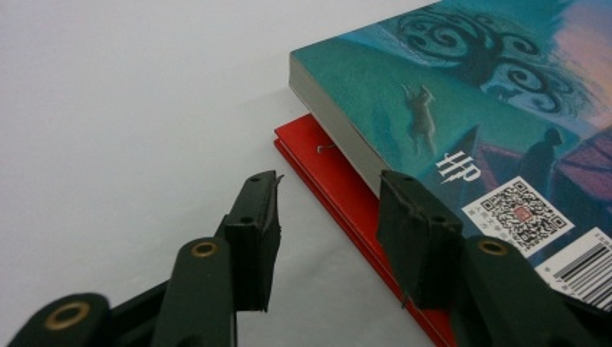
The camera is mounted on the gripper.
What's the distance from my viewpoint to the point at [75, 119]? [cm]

About 18 cm from the camera.

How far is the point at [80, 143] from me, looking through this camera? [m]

It's roughly 0.17 m from the lens.

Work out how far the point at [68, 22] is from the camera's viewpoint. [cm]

Looks like 24 cm.

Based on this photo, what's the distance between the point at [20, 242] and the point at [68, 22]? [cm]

Close to 19 cm.

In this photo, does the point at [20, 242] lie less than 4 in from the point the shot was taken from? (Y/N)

N

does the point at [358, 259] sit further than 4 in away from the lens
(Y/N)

Y

